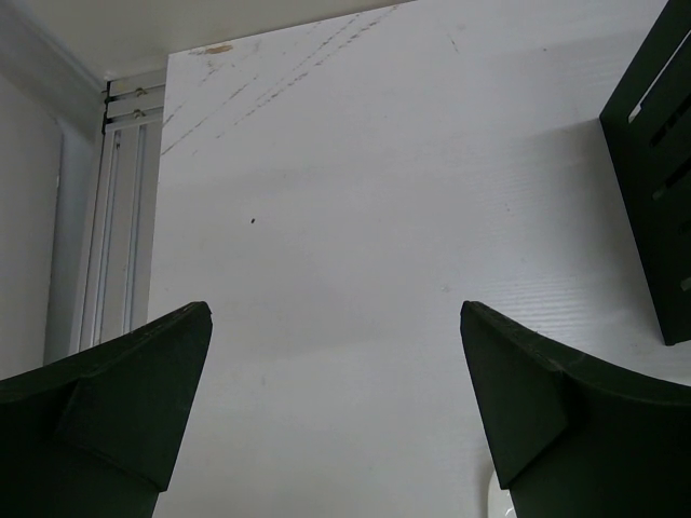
Where along the depth axis is the spot at 34,346, counting from the camera?
A. 0.30 m
B. 0.42 m
Answer: B
in the picture how much farther away the spot at 106,179 is than the spot at 500,182
A. 0.14 m
B. 0.09 m
C. 0.22 m
D. 0.35 m
Answer: B
I'd like the distance from the camera to the spot at 114,65.
A. 0.92 m
B. 0.46 m
C. 3.68 m
D. 1.84 m
Answer: B
am i right that the spot at 313,127 is further from camera than the spot at 522,281
A. No
B. Yes
Answer: B
For this image, determine the depth of the spot at 406,405.
A. 0.30 m
B. 0.96 m
C. 0.54 m
D. 0.17 m
Answer: A
